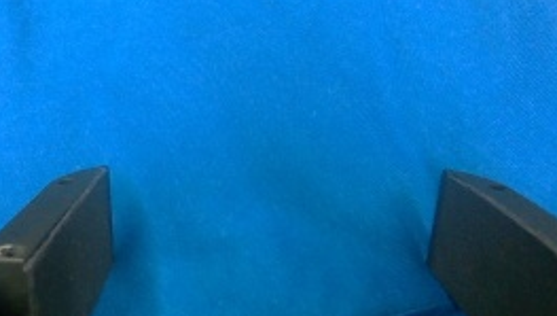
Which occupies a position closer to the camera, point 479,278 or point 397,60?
point 479,278

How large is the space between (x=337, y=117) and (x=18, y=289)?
0.092 m

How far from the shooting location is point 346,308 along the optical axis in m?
0.114

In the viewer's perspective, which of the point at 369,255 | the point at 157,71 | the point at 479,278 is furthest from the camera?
the point at 157,71

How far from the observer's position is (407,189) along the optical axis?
114 millimetres

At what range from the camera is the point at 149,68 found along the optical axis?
127 millimetres

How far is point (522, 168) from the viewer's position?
0.123 m

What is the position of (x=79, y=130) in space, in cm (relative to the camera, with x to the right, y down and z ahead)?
(-5.3, -0.7, 11.8)

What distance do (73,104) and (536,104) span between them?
12.7cm

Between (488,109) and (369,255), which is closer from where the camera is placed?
(369,255)

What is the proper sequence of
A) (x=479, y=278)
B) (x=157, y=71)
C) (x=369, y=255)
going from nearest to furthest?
1. (x=479, y=278)
2. (x=369, y=255)
3. (x=157, y=71)

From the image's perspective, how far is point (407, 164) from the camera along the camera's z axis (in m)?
0.125

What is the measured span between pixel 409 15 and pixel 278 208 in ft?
0.225

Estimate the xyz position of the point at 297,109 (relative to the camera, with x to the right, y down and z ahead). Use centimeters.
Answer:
(0.5, -1.3, 12.8)

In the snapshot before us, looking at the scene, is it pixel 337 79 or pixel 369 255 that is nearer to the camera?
pixel 369 255

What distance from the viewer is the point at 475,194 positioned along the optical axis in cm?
8.6

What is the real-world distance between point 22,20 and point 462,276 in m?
0.131

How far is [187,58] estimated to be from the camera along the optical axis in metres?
0.129

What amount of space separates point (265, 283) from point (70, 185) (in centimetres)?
5.4

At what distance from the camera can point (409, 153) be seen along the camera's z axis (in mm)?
127

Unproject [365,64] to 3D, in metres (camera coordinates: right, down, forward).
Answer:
(0.024, -0.026, 0.134)

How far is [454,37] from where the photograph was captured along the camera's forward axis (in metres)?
0.138
